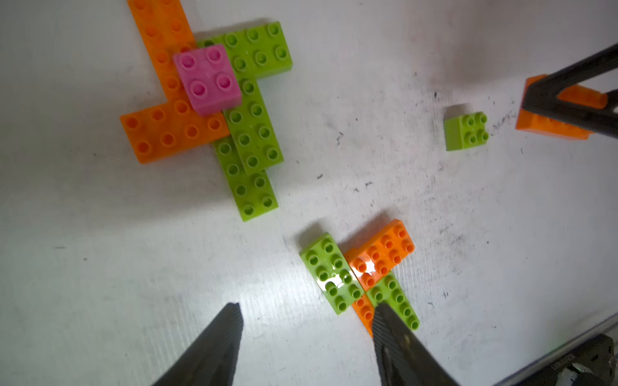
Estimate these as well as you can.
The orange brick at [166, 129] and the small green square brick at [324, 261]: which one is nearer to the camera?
orange brick
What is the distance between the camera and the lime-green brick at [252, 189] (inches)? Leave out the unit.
6.8
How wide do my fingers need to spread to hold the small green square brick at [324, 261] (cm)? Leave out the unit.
3.1
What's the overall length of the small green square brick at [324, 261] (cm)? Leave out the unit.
6.4
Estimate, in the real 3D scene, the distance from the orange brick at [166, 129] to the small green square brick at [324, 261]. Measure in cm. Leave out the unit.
15.3
